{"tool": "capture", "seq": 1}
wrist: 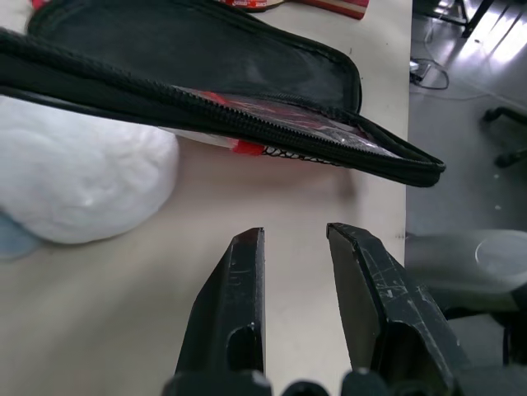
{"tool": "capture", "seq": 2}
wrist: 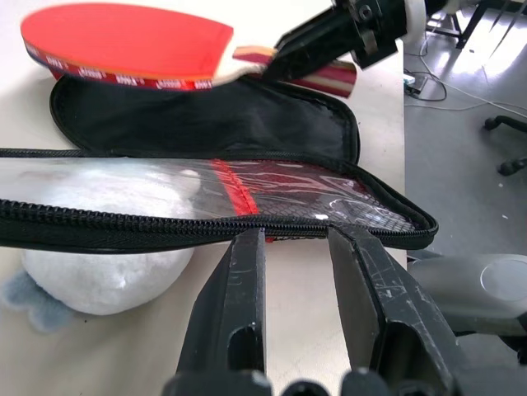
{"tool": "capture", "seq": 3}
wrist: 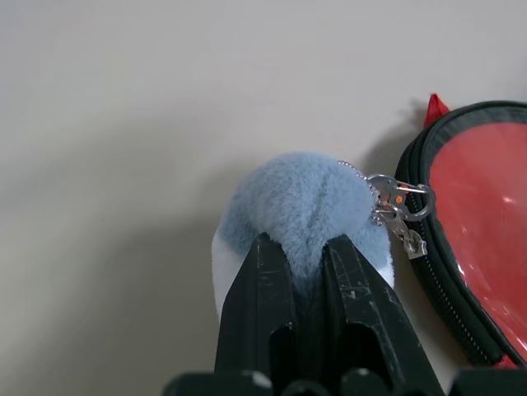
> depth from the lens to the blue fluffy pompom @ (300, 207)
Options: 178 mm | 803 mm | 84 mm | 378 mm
84 mm
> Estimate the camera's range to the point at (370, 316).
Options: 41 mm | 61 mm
61 mm
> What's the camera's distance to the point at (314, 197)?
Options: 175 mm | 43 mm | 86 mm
86 mm
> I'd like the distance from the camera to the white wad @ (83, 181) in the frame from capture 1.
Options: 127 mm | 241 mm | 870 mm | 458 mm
127 mm
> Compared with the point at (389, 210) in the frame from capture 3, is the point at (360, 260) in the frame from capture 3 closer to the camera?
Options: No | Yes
Yes
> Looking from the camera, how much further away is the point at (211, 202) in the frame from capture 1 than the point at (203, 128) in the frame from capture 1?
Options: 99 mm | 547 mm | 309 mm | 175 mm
99 mm
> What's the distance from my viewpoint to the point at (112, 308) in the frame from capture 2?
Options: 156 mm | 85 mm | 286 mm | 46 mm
156 mm
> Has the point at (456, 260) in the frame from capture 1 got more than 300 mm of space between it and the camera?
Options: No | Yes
Yes
